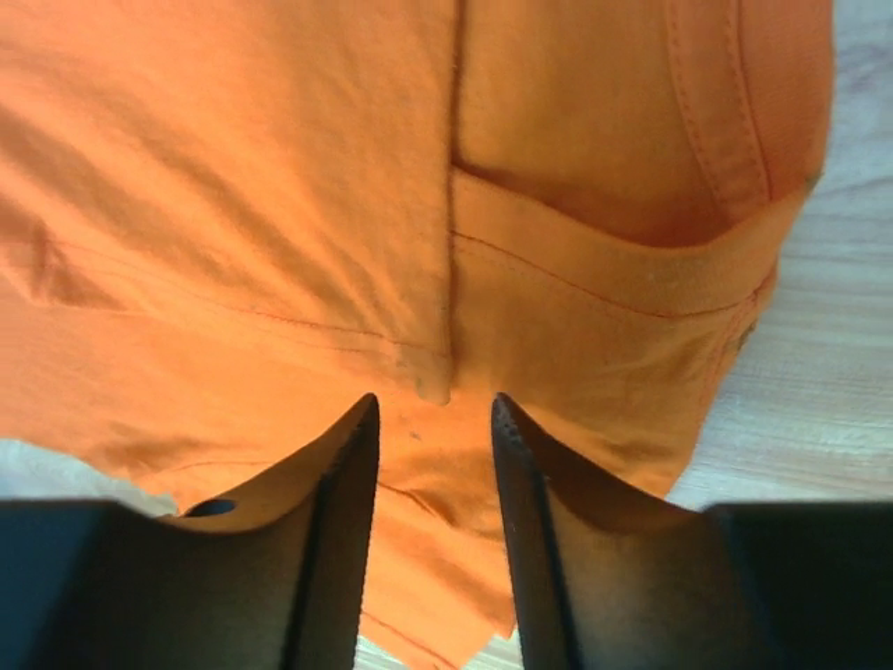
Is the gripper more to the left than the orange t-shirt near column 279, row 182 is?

No.

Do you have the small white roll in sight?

No.

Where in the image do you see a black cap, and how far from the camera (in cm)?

No black cap visible.

